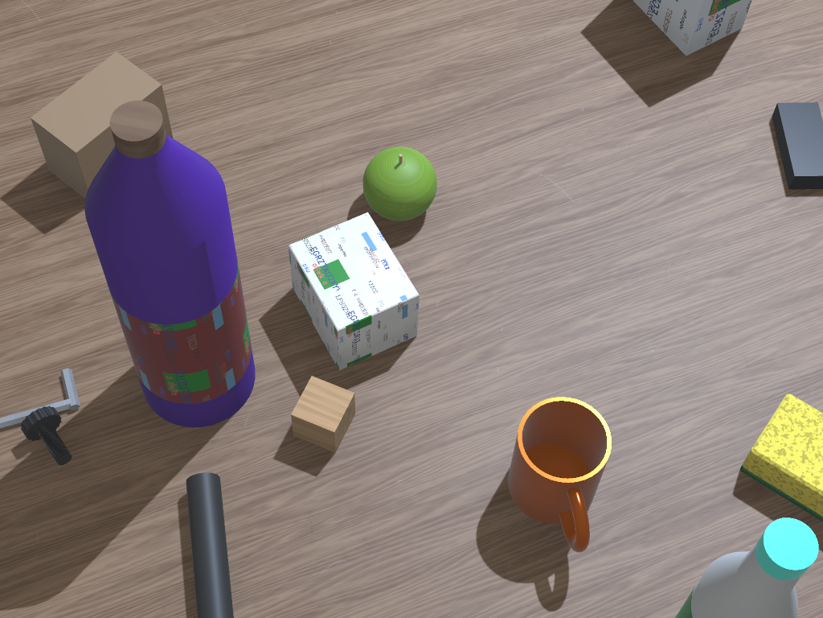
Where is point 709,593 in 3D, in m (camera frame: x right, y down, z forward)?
(0.178, 0.170, 0.775)

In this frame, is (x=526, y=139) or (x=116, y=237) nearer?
(x=116, y=237)

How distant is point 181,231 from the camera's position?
2.570 ft

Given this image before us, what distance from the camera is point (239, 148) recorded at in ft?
3.689

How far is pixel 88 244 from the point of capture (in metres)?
1.069

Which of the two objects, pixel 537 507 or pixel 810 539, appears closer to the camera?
pixel 810 539

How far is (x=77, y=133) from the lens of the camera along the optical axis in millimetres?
1040

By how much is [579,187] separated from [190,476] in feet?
1.362

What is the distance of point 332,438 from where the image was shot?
3.148ft

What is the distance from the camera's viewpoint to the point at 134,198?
2.513 ft

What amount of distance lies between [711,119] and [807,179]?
0.104 meters

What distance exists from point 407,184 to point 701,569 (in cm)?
37.4

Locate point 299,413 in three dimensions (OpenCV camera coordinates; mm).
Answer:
(-83, 77, 955)

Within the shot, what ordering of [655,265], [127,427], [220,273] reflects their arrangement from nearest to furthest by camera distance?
[220,273] → [127,427] → [655,265]

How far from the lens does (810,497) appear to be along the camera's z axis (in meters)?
0.945

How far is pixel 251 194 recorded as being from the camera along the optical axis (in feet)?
3.608

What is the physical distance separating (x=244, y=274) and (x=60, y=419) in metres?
0.189
